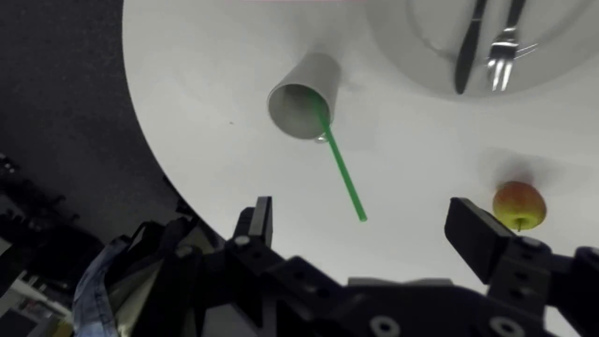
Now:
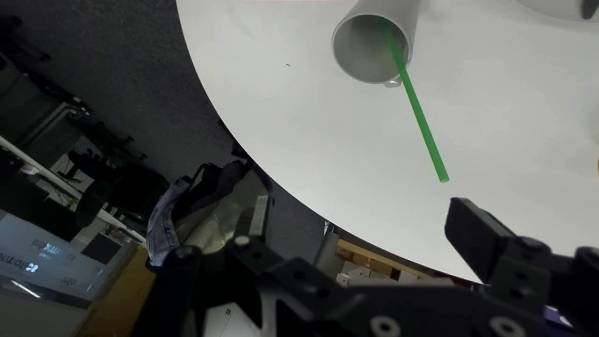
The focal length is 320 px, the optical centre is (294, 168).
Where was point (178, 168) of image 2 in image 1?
[114, 228]
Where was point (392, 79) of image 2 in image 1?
[319, 136]
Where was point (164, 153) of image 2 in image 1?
[100, 212]
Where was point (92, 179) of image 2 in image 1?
[10, 244]
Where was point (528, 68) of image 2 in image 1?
[428, 129]
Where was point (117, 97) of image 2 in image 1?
[50, 153]
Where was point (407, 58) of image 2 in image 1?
[330, 120]
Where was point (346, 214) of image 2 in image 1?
hidden
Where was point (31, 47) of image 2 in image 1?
out of view
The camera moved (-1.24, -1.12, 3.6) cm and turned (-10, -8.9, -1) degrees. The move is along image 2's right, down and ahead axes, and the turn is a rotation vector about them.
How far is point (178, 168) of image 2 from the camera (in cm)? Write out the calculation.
Same point in image 1: (114, 228)
Lens distortion: small
Without the rotation = (114, 228) rotated by (10, 8.9, 1) degrees = (176, 167)
Shift in x = 176 − 178 = -2 px, too small to triangulate
Depth by eye ≈ 384.5 cm
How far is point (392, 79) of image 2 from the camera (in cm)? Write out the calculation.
Same point in image 1: (319, 136)
Lens distortion: small
Without the rotation = (319, 136) rotated by (10, 8.9, 1) degrees = (373, 77)
Shift in x = 373 − 392 = -19 px
Pixels from centre = 373 − 294 = 79 px
Depth = (focal length × move right − pixels from centre × move ahead) ÷ shift = (320 × (-1.24) − 79 × 3.6) ÷ (-19) = (-396.8 − 284.4) ÷ (-19) = -681.2 ÷ (-19) = 35.9 cm
